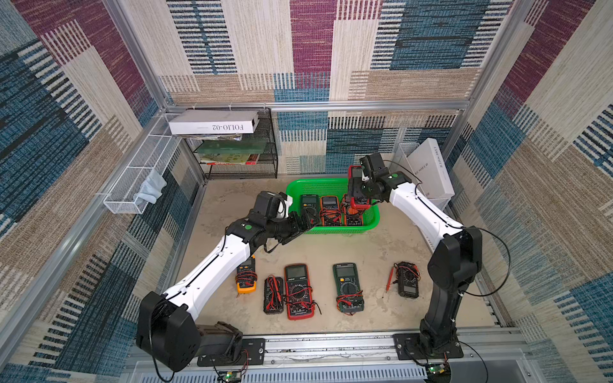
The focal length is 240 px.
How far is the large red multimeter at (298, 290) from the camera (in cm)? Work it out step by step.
True span ≈ 9.6 cm
Edges: (284, 293), (312, 288)
Apparent span = √((312 − 284)² + (293 − 288)²) = 28 px
Distance = focal length × true span / apparent span = 240 × 9.6 / 28 = 82.3 cm
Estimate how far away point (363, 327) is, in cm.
79.5
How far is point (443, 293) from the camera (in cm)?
55.6
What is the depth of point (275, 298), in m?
0.81
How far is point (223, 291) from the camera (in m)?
0.87
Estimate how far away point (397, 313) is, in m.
0.82
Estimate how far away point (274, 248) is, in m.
0.68
